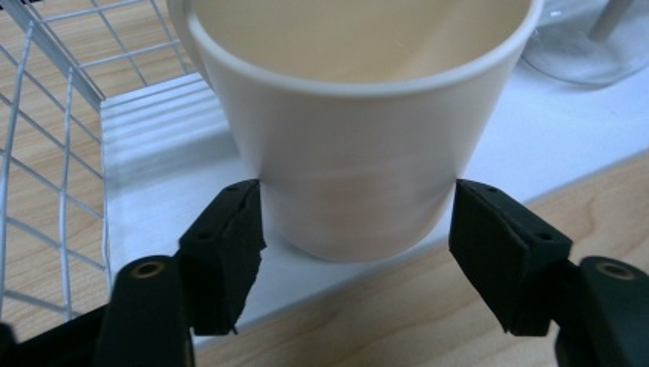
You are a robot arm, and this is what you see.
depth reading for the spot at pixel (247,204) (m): 0.08
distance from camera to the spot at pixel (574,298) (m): 0.06
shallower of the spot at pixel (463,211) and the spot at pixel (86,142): spot at pixel (463,211)
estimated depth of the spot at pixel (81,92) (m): 0.18
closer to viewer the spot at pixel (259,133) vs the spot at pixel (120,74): spot at pixel (259,133)
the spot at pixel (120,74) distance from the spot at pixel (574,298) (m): 0.27
